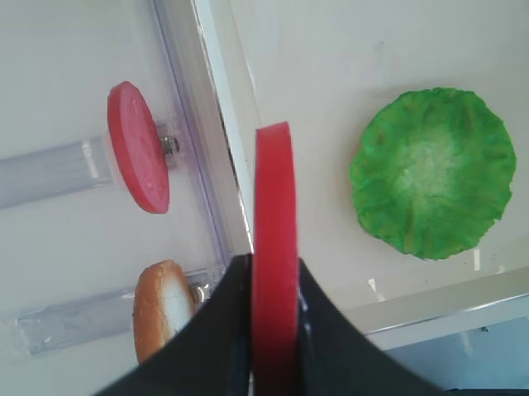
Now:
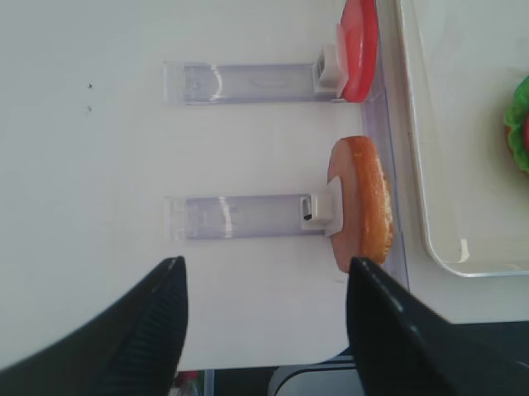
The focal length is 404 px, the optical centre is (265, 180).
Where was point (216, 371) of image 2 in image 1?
out of view
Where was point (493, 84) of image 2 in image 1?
[344, 116]
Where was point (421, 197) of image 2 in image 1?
hidden
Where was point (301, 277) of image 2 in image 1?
hidden
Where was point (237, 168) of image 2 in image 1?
[64, 272]
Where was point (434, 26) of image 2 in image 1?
[266, 49]
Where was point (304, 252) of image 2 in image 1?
hidden
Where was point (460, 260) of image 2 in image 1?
hidden
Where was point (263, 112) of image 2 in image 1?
[75, 204]
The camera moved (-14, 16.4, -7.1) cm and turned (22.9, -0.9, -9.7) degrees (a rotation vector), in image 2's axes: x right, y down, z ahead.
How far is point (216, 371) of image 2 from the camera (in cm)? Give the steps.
Match in image 1: out of view, so can't triangulate
Depth ~ 30.2 cm
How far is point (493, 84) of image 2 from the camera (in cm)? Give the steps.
Match in image 1: (344, 116)
Lens distortion: small
With the camera's turn undone = (344, 116) rotated by (-22.9, 0.9, 9.7) degrees = (349, 295)
Shift in y = 295 - 84 = 211 px
Pixels from centre = 295 - 180 = 115 px
Depth = (focal length * move down - pixels from centre * move ahead) / shift = (404 * 16.4 - 115 * (-7.1)) / 211 = (6625.6 - (-816.5)) / 211 = 7442.1 / 211 = 35.3 cm
